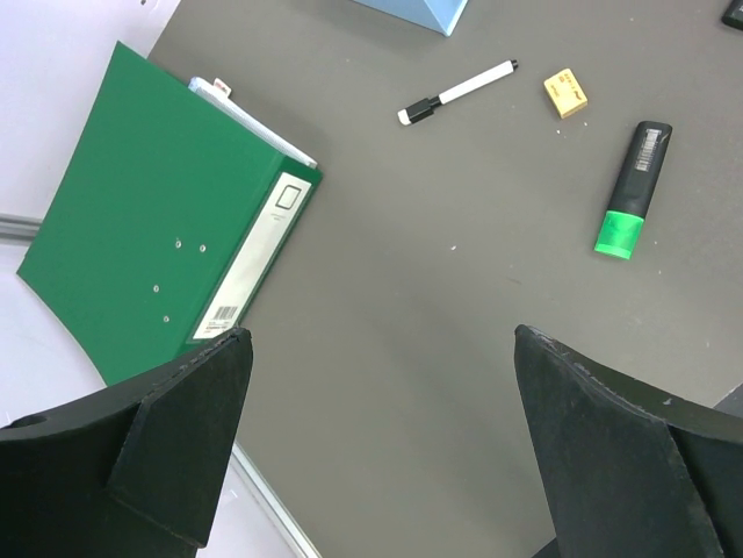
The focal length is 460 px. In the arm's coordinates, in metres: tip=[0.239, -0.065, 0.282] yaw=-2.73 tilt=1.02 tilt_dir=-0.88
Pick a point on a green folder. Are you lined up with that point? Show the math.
Green folder: at (177, 208)
Going straight down, the gripper lands at: (514, 327)
Gap right in the picture ~ -0.307 m
Gap up in the picture ~ 0.117 m
Picture right, in the arm's axes = (cos(yaw), sin(yaw)) = (cos(-2.73), sin(-2.73)) = (-0.916, -0.400)
Picture up, in the arm's axes = (-sin(yaw), cos(yaw)) = (0.400, -0.916)
Move = gap right * picture right + gap up * picture up = -0.307 * (-0.916, -0.400) + 0.117 * (0.400, -0.916) = (0.328, 0.016) m
Target = tip + move = (0.239, -0.065) + (0.328, 0.016) = (0.567, -0.049) m
Length of the move = sqrt(0.328**2 + 0.016**2) = 0.328 m
Lined up (within 0.02 m)? 0.328 >= 0.02, so no
